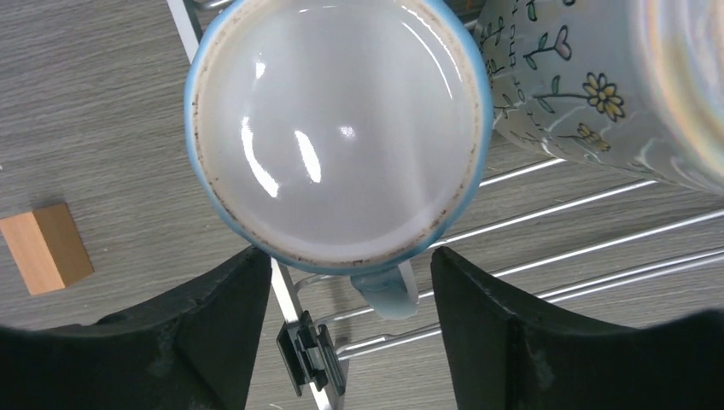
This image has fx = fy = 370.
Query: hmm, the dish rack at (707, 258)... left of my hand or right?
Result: Right
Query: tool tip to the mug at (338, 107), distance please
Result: 7.6 cm
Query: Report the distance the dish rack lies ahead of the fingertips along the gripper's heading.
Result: 3.8 cm
